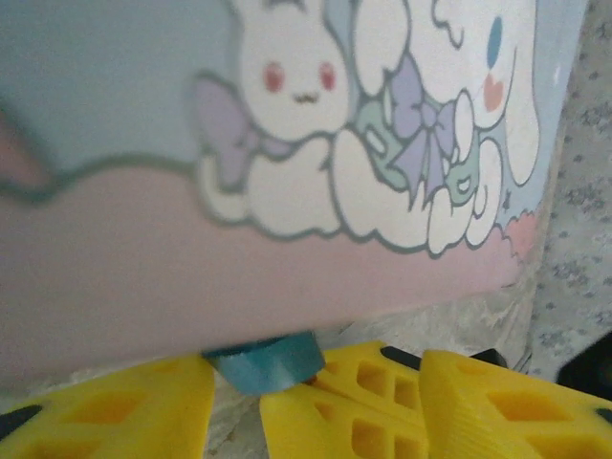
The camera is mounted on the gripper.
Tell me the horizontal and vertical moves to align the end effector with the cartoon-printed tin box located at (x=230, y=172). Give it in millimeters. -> 12 to the left, then 56 up
